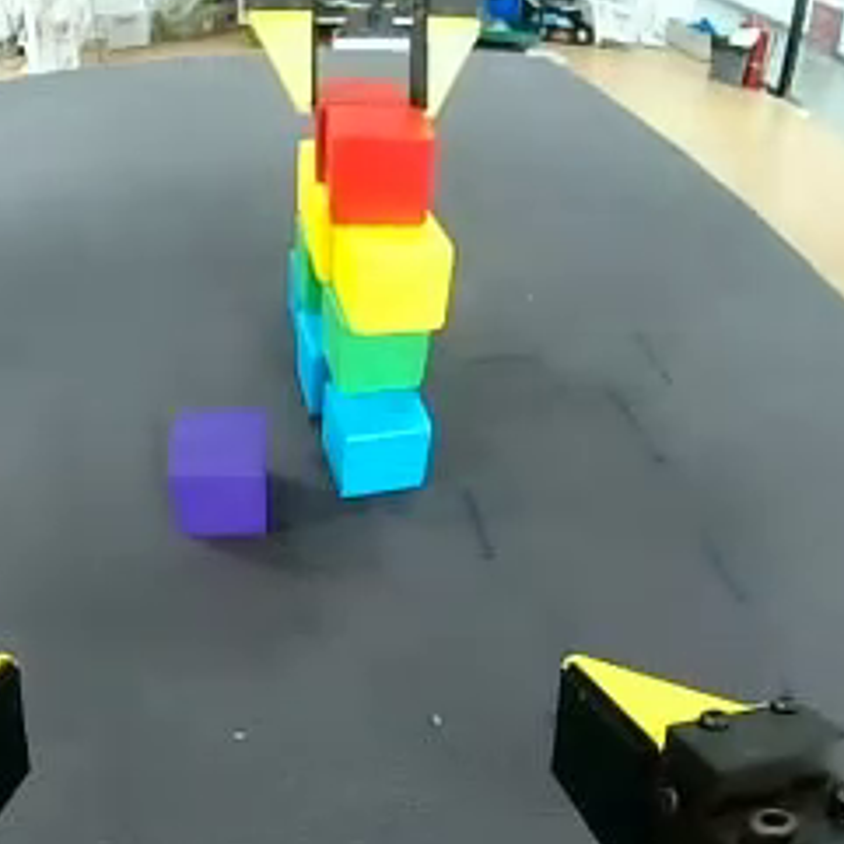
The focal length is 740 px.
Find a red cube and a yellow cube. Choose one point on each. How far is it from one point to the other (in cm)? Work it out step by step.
Red cube: pixel (376, 145), depth ≈ 20.5 cm
Yellow cube: pixel (390, 267), depth ≈ 21.6 cm
Gap in the image plane ≈ 3.5 cm
Depth gap = 21.6 − 20.5 = 1.1 cm
Distance = √(gap in the image plane² + depth gap²) = √(3.5² + 1.1²) = 3.7 cm
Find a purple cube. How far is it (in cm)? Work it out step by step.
Position in the image: (218, 450)
Edges: (218, 411), (218, 537)
Span in pixels = 537 − 411 = 126 px
Real span ≈ 4.1 cm
Distance from the camera = focal length × real span ÷ span in pixels = 740 × 4.1 ÷ 126 = 24.1 cm
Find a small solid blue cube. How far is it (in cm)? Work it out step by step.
Position in the image: (376, 432)
Edges: (378, 393), (378, 492)
Span in pixels = 492 − 393 = 99 px
Real span ≈ 3.4 cm
Distance from the camera = focal length × real span ÷ span in pixels = 740 × 3.4 ÷ 99 = 25.4 cm
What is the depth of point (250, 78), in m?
0.633
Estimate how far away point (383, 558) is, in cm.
23.7
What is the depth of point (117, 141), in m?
0.516
